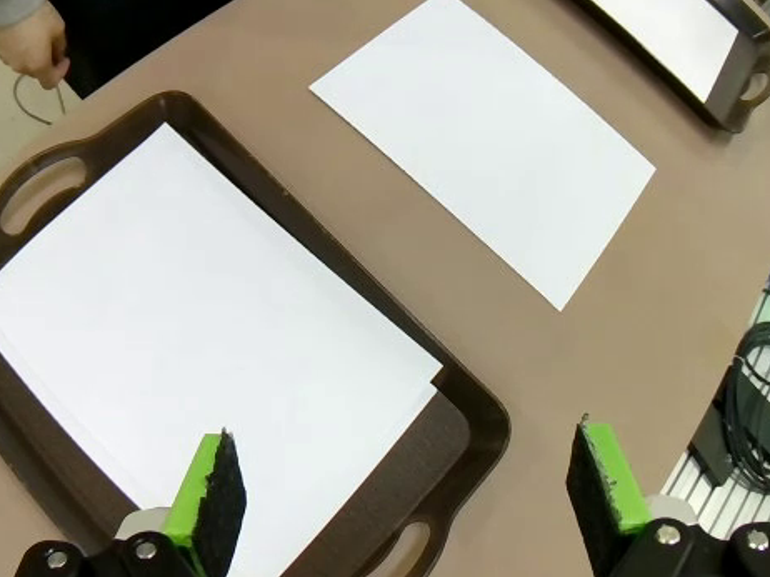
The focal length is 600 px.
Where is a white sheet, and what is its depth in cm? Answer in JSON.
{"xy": [452, 100], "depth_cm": 55.3}
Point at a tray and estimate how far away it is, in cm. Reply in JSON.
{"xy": [445, 454], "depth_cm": 43.2}
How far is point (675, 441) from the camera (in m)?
0.484
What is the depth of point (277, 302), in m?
0.442
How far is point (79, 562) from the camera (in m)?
0.086
